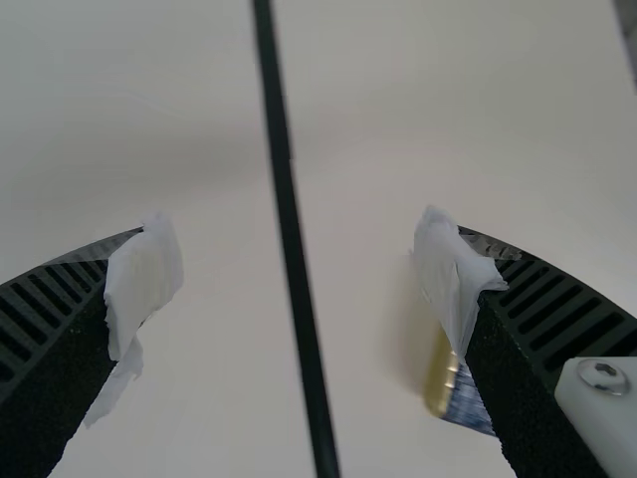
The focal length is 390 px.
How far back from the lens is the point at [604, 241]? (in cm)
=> 31.8 cm
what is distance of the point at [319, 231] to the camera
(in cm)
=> 31.6 cm
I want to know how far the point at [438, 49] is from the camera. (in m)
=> 0.342 m
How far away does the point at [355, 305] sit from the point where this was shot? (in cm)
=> 30.8 cm
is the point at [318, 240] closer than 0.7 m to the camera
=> yes
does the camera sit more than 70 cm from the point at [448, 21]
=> no
